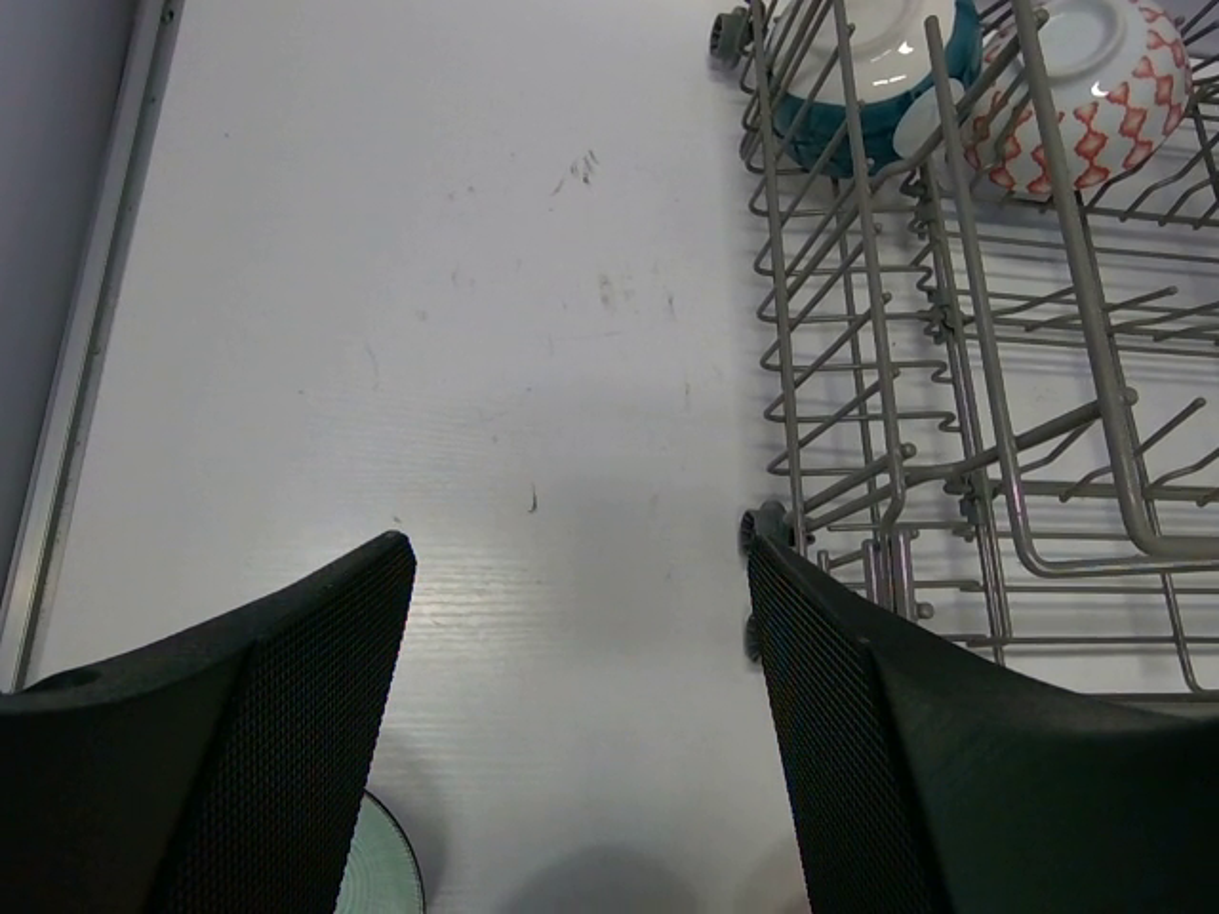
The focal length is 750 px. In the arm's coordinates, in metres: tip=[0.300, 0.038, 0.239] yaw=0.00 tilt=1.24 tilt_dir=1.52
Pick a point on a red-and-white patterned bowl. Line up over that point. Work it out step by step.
Red-and-white patterned bowl: at (1115, 52)
Spot straight below the gripper: (520, 659)
Error right in the image ~ 0.282 m
Error up in the image ~ 0.299 m
Image right, in the arm's axes = (cos(yaw), sin(yaw)) = (cos(0.00), sin(0.00)) = (1.000, 0.000)
Image up, in the arm's axes = (-sin(yaw), cos(yaw)) = (0.000, 1.000)
Move = error right * image right + error up * image up = 0.282 * (1.000, 0.000) + 0.299 * (0.000, 1.000) = (0.282, 0.299) m
Goal = tip + move = (0.300, 0.038) + (0.282, 0.299) = (0.582, 0.337) m
Length of the move = sqrt(0.282**2 + 0.299**2) = 0.411 m
Lined up already (within 0.02 m)? 0.411 >= 0.02, so no
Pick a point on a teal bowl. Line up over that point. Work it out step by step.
Teal bowl: at (890, 56)
Spot straight below the gripper: (520, 659)
Error right in the image ~ 0.158 m
Error up in the image ~ 0.279 m
Image right, in the arm's axes = (cos(yaw), sin(yaw)) = (cos(0.00), sin(0.00)) = (1.000, 0.000)
Image up, in the arm's axes = (-sin(yaw), cos(yaw)) = (0.000, 1.000)
Move = error right * image right + error up * image up = 0.158 * (1.000, 0.000) + 0.279 * (0.000, 1.000) = (0.158, 0.279) m
Goal = tip + move = (0.300, 0.038) + (0.158, 0.279) = (0.458, 0.317) m
Length of the move = sqrt(0.158**2 + 0.279**2) = 0.321 m
Lined up already (within 0.02 m)? 0.321 >= 0.02, so no
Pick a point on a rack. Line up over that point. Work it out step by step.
Rack: at (993, 362)
Spot straight below the gripper: (520, 659)
Error right in the image ~ 0.129 m
Error up in the image ~ 0.073 m
Image right, in the arm's axes = (cos(yaw), sin(yaw)) = (cos(0.00), sin(0.00)) = (1.000, 0.000)
Image up, in the arm's axes = (-sin(yaw), cos(yaw)) = (0.000, 1.000)
Move = error right * image right + error up * image up = 0.129 * (1.000, 0.000) + 0.073 * (0.000, 1.000) = (0.129, 0.073) m
Goal = tip + move = (0.300, 0.038) + (0.129, 0.073) = (0.429, 0.111) m
Length of the move = sqrt(0.129**2 + 0.073**2) = 0.148 m
Lined up already (within 0.02 m)? 0.148 >= 0.02, so no
